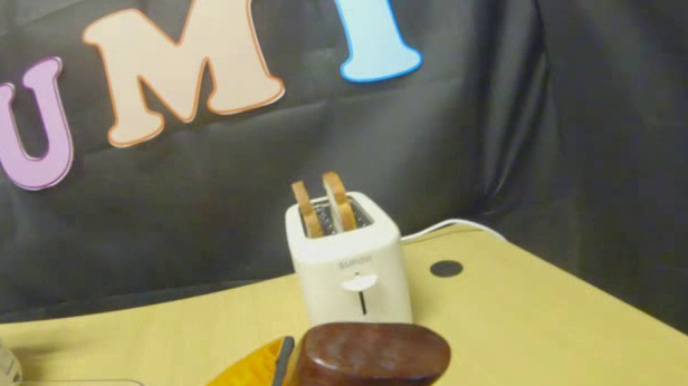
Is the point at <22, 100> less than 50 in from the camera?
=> Yes
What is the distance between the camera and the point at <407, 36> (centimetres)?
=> Roughly 68.4 cm
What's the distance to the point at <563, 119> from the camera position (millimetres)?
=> Roughly 761 mm
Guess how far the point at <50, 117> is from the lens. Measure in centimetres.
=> Roughly 54.7 cm
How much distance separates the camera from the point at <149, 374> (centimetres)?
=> Roughly 38.4 cm
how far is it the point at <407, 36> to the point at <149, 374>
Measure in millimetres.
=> Roughly 833 mm
